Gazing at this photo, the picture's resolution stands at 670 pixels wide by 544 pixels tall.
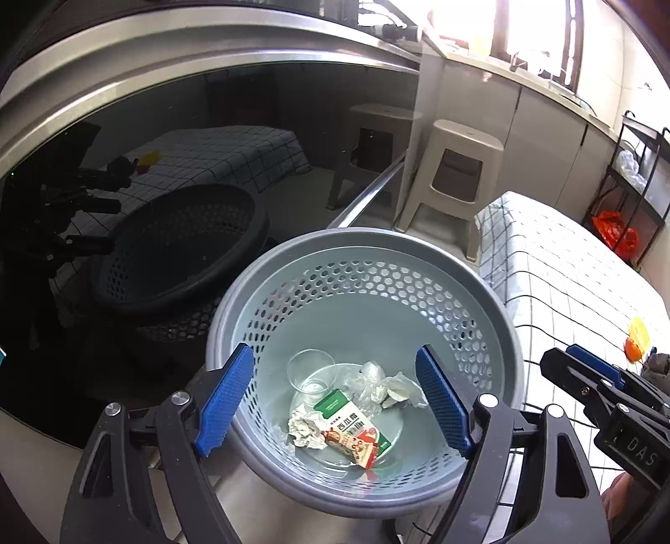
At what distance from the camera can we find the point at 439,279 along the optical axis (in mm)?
267

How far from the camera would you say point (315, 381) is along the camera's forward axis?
0.37 metres

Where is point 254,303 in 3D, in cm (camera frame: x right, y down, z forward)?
(-7.4, 2.1, 22.8)

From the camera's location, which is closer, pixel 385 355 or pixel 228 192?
pixel 228 192

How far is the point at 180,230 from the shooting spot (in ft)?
1.18

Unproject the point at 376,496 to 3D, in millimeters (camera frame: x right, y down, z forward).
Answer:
(25, 129, 111)

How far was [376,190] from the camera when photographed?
1.793 feet

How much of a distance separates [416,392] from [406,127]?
618mm

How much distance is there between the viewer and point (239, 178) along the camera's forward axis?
1.655 feet

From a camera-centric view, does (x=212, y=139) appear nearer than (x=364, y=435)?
No

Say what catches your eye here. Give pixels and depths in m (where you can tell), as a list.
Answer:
- grey perforated basket [364,239]: 0.274 m
- clear plastic cup [312,374]
- crumpled paper ball [304,428]: 0.305 m

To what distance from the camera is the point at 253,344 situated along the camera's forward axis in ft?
0.77

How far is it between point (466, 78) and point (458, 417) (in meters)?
1.23

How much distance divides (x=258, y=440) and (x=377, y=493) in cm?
8.4

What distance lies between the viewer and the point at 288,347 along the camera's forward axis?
313 millimetres

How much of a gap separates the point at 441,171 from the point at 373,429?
2.750 ft

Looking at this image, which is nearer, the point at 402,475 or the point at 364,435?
the point at 402,475

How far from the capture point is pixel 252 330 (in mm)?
230
